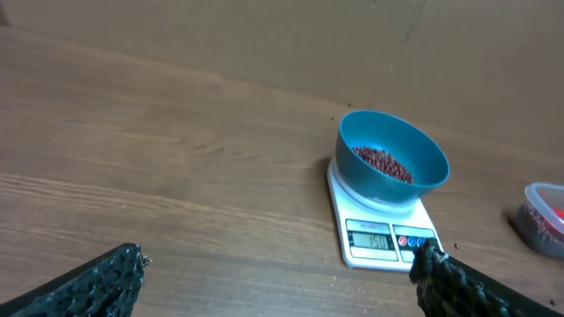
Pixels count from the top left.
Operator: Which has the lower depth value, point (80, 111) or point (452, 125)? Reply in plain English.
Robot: Point (80, 111).
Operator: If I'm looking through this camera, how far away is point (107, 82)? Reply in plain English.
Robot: Point (107, 82) sits about 20.7 inches away.
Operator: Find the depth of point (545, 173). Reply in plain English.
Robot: About 27.8 inches from the camera.
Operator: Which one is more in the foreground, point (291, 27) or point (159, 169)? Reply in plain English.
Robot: Point (159, 169) is the nearer one.
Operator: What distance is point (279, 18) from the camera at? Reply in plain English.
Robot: About 22.8 inches from the camera.
